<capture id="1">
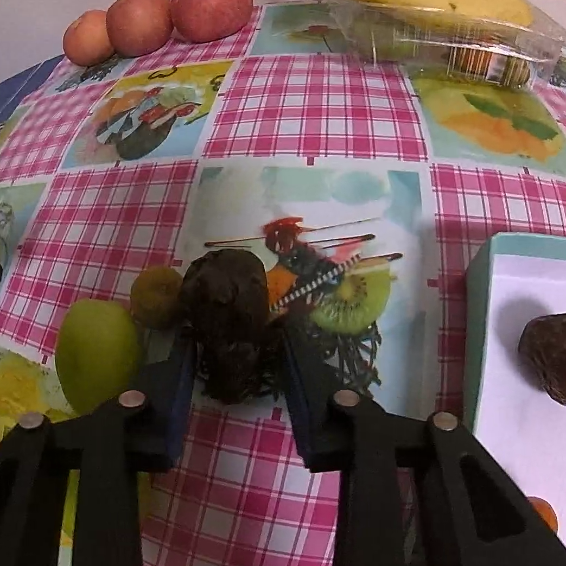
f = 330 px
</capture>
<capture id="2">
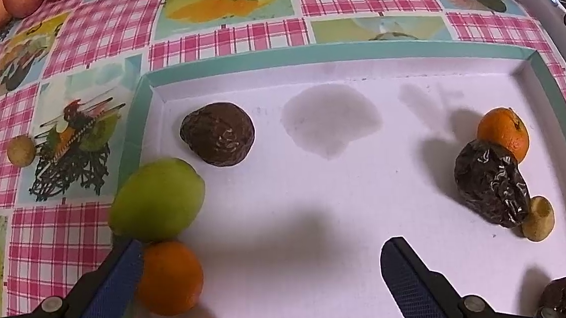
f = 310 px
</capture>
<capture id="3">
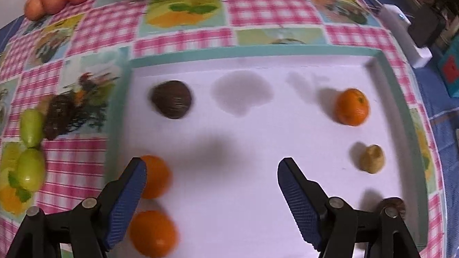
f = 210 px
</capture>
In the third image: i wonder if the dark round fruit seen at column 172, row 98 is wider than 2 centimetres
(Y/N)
Y
